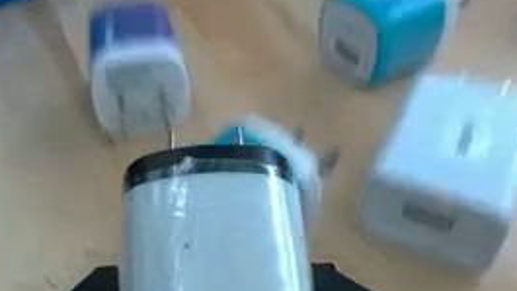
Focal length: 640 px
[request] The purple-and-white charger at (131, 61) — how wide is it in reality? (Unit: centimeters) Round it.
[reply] 3
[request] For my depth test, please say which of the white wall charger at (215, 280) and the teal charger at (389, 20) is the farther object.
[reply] teal charger
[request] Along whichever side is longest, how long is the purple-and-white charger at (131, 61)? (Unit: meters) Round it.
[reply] 0.04
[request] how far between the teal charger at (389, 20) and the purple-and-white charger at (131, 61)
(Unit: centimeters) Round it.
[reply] 8
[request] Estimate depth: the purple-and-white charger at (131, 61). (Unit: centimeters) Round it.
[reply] 19
